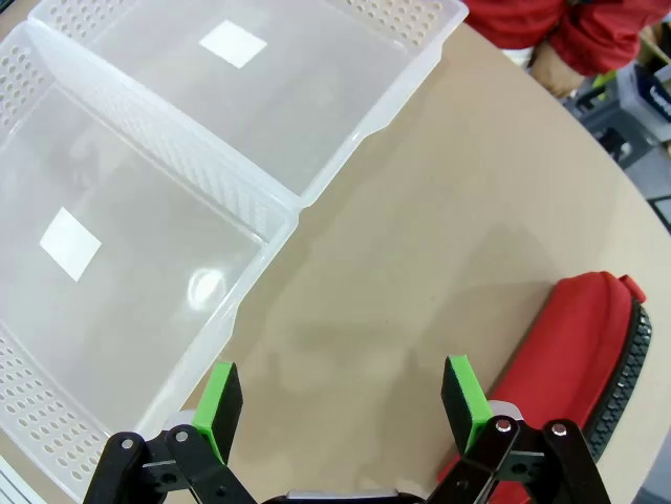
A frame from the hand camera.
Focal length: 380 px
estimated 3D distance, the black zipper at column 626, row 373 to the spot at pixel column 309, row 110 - 291 millimetres
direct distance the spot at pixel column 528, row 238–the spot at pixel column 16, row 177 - 440 millimetres
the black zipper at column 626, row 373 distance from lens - 181 millimetres
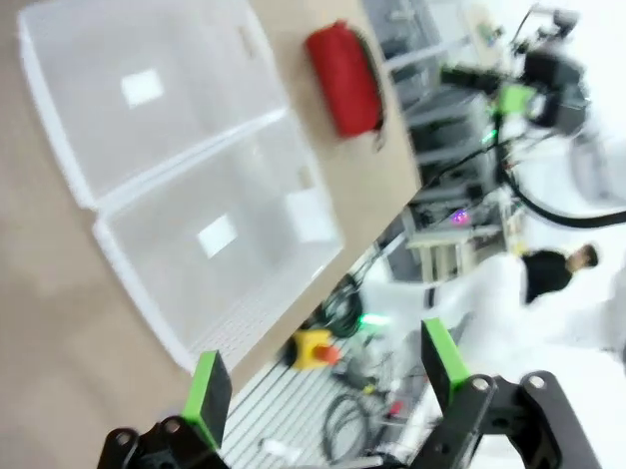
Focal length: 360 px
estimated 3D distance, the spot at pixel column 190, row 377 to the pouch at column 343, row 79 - 531 millimetres
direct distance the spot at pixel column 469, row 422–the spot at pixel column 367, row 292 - 824 millimetres
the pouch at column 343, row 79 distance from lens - 599 millimetres
